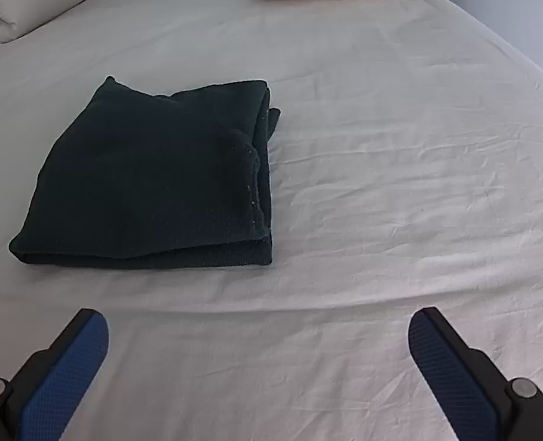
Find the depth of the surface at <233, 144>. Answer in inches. Roughly 12.7 in from the viewpoint.
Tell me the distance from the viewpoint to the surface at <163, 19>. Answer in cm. Looks like 74.2 cm.
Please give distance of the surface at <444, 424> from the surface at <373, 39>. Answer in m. It's about 0.611 m.
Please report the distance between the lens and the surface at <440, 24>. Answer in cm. Maybe 63.6 cm.
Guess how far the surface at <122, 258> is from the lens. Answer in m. Approximately 0.280 m.
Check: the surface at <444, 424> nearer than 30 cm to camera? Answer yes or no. yes
